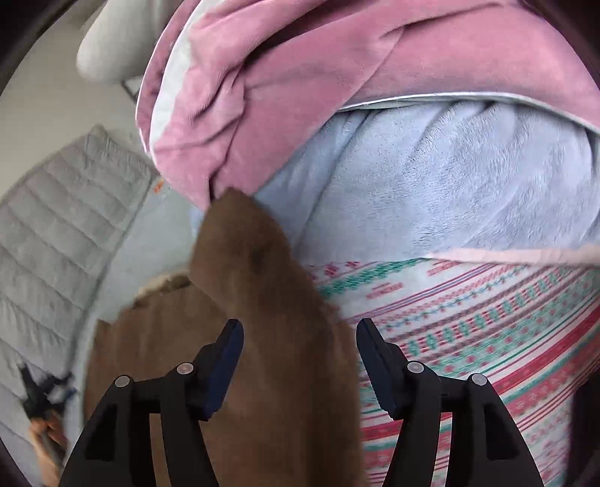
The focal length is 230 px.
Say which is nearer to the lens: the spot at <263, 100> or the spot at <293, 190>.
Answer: It looks like the spot at <263, 100> is nearer.
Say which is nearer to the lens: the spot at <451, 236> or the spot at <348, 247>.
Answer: It looks like the spot at <451, 236> is nearer.
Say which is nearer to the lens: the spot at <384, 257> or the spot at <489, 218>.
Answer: It looks like the spot at <489, 218> is nearer.
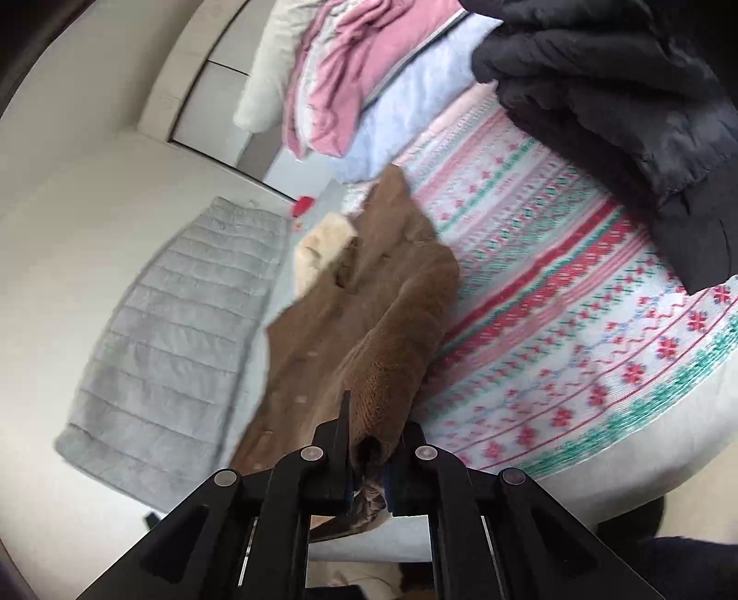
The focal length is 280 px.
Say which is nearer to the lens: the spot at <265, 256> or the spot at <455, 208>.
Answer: It looks like the spot at <455, 208> is nearer.
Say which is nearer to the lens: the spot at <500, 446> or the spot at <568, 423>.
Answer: It looks like the spot at <568, 423> is nearer.
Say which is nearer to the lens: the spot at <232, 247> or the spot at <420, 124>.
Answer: It looks like the spot at <420, 124> is nearer.
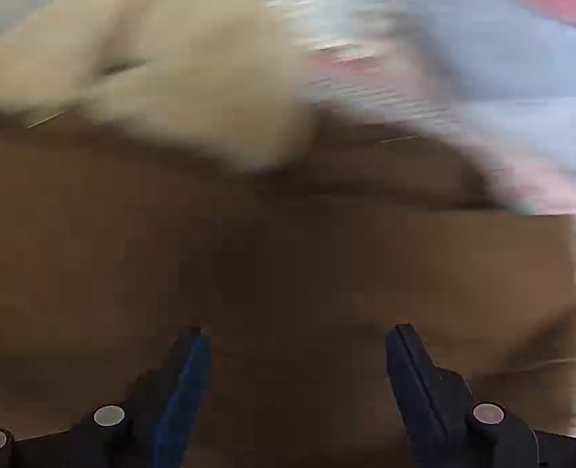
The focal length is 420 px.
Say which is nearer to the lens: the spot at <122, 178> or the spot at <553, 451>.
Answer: It looks like the spot at <553, 451> is nearer.
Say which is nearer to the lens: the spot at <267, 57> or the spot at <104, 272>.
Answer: It looks like the spot at <104, 272> is nearer.
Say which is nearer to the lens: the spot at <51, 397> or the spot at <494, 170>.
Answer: It looks like the spot at <51, 397> is nearer.
